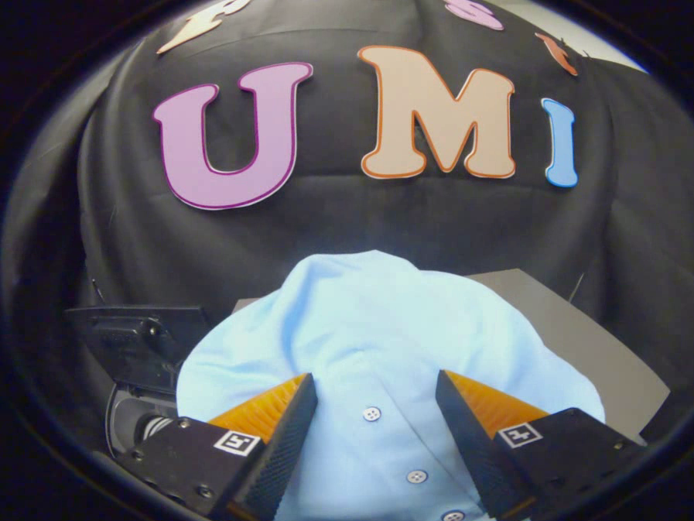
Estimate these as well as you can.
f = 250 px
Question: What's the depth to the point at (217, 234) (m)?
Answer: 0.413m.

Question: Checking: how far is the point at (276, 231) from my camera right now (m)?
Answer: 0.418m.

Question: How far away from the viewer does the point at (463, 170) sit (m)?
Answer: 0.386m.

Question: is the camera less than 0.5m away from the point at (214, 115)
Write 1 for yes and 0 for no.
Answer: 1

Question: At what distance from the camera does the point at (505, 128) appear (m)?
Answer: 0.345m.

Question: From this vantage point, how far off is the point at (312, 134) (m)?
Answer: 0.338m.

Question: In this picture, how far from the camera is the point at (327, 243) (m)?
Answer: 0.434m.

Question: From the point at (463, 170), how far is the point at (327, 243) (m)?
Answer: 0.281m.

